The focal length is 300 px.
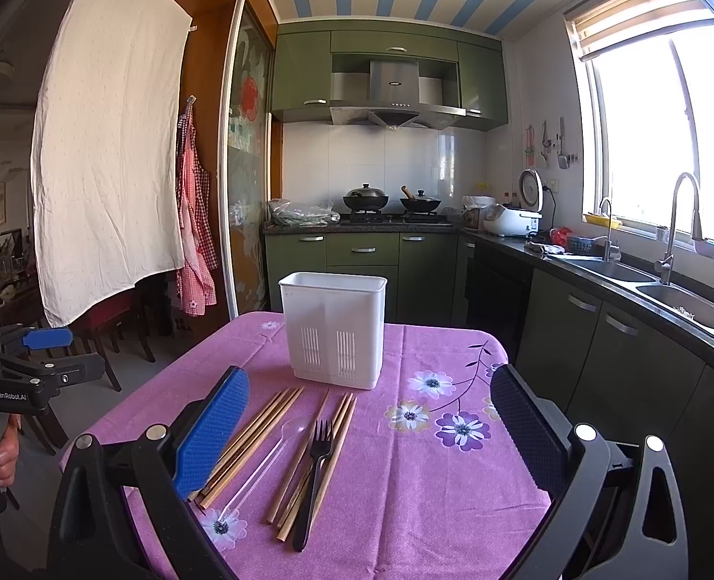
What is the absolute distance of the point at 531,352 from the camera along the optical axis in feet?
3.330

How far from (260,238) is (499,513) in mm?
1867

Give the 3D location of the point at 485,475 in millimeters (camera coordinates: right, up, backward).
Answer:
(137, -201, -252)

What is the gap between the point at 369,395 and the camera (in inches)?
16.02

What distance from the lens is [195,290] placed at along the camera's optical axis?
1223 millimetres

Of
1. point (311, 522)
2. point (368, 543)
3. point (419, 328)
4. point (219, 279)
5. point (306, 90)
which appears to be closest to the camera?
point (368, 543)

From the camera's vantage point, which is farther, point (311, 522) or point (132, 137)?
point (132, 137)

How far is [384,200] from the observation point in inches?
77.27

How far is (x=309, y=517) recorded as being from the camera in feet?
0.706

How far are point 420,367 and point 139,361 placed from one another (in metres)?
2.026

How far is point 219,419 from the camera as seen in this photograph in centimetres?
8.6

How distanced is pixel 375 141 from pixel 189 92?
4.869ft

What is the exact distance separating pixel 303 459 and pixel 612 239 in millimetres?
1548

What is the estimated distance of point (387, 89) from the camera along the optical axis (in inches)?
69.17

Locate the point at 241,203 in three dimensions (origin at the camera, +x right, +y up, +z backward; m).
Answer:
(-0.633, 0.467, -1.485)

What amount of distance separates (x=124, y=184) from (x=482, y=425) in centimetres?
134.8

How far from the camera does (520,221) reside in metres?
1.410

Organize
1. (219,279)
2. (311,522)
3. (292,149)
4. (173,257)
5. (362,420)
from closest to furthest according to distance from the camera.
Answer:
(311,522), (362,420), (173,257), (219,279), (292,149)

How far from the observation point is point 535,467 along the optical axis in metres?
0.065

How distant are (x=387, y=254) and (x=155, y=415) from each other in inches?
66.26

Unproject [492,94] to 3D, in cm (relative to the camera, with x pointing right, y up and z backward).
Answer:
(99.3, 145.5, -167.7)

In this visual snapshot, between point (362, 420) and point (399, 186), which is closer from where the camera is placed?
point (362, 420)

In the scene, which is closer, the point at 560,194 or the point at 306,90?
the point at 560,194
